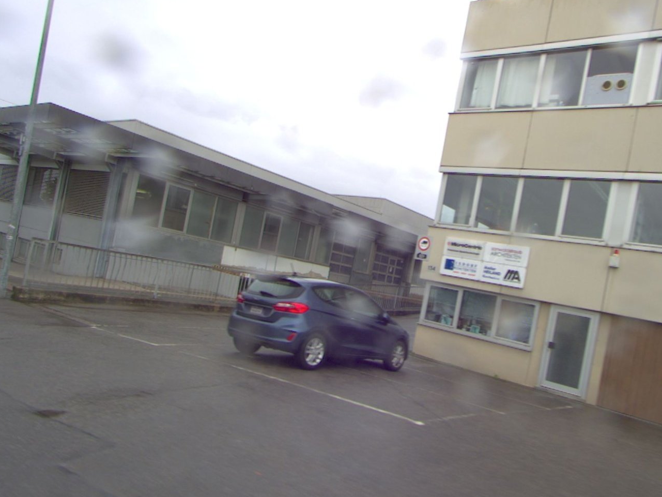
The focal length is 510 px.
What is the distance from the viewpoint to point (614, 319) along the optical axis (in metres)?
11.2

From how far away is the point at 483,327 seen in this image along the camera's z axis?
14.3 metres

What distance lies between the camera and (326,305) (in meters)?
8.44

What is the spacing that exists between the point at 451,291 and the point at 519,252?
2.38m

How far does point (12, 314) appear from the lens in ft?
32.3

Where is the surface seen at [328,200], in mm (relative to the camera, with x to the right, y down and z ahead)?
(-96, -2548, 29080)

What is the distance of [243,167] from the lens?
80.7 ft

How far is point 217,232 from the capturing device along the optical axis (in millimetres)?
24176

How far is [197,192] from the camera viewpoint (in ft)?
76.1

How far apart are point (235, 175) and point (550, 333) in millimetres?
13272

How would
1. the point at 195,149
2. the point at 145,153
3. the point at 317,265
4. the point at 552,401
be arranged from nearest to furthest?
the point at 552,401, the point at 145,153, the point at 195,149, the point at 317,265

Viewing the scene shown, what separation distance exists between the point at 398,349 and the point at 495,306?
182 inches

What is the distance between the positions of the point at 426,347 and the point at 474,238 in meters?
3.28

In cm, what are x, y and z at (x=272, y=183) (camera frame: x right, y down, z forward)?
(-286, -308, 2594)

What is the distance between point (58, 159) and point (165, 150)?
807 centimetres

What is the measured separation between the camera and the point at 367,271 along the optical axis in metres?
32.8

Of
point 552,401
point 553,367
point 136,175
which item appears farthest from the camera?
point 136,175

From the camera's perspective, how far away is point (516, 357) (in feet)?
41.4

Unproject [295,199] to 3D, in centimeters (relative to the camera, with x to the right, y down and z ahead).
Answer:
(-150, -205, 2306)

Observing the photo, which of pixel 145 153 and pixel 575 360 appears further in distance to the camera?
pixel 145 153

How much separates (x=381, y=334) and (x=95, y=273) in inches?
586

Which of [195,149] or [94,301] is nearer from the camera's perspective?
[94,301]

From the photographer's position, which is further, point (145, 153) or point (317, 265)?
point (317, 265)
